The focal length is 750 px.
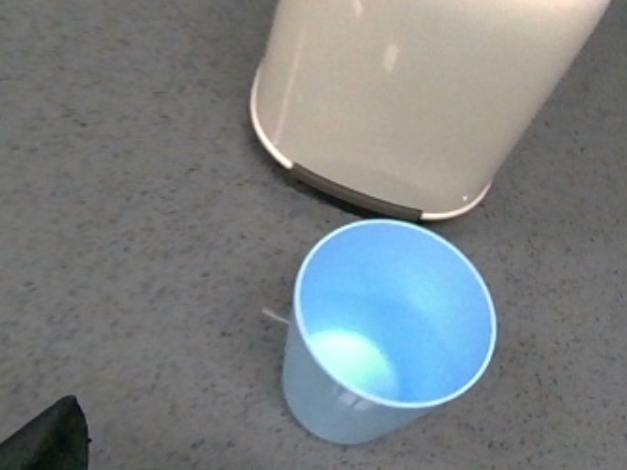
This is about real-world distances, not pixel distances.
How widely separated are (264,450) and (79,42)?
245mm

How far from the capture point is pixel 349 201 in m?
0.377

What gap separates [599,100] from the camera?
1.613ft

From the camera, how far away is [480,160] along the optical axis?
35.0 centimetres

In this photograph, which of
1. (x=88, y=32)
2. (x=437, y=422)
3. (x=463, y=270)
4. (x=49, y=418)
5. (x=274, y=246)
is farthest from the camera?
(x=88, y=32)

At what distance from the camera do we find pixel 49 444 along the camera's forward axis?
0.285 feet

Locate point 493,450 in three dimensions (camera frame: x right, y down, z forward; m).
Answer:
(0.083, 0.099, 0.337)

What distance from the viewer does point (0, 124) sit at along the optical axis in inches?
14.70

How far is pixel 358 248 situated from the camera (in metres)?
0.298

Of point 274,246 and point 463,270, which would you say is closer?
point 463,270

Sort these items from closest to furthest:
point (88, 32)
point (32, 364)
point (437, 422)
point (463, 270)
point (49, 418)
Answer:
point (49, 418) → point (463, 270) → point (32, 364) → point (437, 422) → point (88, 32)

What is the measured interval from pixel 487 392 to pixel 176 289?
15.5cm

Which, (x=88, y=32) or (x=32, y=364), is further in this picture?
(x=88, y=32)

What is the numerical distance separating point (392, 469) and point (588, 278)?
0.164 m

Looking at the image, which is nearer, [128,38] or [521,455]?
[521,455]

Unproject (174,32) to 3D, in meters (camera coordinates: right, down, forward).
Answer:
(-0.078, -0.114, 0.434)

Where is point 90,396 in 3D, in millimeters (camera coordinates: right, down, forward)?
(-93, 67, 309)

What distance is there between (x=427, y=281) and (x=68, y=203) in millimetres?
174

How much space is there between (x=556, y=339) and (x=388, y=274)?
0.395 ft

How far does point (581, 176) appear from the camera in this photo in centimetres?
44.8

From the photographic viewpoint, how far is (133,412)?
30.9 centimetres

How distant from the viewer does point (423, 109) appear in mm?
322

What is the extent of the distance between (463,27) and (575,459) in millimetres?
204
